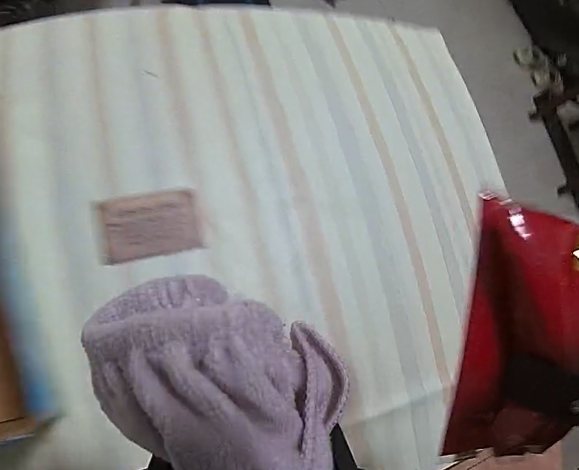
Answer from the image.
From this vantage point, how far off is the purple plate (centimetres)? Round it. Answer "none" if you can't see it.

none

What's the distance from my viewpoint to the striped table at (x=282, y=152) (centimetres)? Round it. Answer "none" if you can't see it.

35

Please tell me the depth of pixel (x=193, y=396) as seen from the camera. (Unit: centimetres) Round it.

8

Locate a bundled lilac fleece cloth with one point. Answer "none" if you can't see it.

(x=224, y=399)

